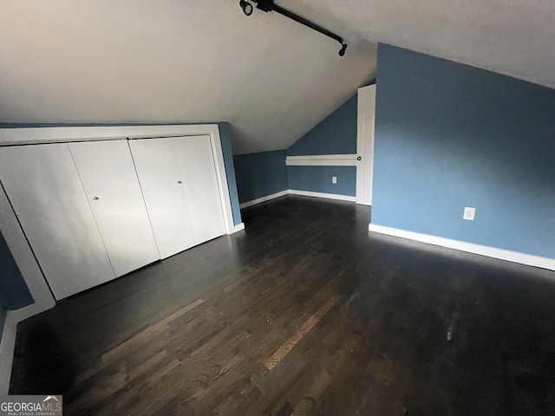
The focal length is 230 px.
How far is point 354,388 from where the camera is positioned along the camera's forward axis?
3.91 feet

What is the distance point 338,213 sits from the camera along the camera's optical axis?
12.5 feet

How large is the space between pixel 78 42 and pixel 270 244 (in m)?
2.39

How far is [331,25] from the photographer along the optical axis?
218cm

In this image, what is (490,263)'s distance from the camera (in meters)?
2.19

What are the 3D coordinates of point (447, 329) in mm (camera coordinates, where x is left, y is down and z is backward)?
(-1105, 794, -1506)

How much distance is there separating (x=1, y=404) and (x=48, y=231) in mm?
1265

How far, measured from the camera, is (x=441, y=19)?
1367mm

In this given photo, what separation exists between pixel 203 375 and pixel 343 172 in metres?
3.87

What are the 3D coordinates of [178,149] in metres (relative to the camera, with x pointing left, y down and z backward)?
(1.17, -0.69, -2.73)

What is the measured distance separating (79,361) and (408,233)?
3.20 metres

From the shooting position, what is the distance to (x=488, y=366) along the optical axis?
1.26m

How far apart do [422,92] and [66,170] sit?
345 cm

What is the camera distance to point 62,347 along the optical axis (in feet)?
5.33

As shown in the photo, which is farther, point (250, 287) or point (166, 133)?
point (166, 133)

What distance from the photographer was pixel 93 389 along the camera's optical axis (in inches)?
51.3

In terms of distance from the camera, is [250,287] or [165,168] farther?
[165,168]

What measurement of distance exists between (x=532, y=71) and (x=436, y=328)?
1.89m

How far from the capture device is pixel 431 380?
3.94 ft

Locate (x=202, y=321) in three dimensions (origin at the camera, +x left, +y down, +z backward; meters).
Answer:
(0.56, 0.86, -1.74)

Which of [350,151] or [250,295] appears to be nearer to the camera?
[250,295]

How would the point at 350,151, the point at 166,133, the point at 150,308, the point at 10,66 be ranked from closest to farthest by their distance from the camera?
1. the point at 10,66
2. the point at 150,308
3. the point at 166,133
4. the point at 350,151

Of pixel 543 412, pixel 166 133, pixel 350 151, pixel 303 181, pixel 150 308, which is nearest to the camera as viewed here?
pixel 543 412
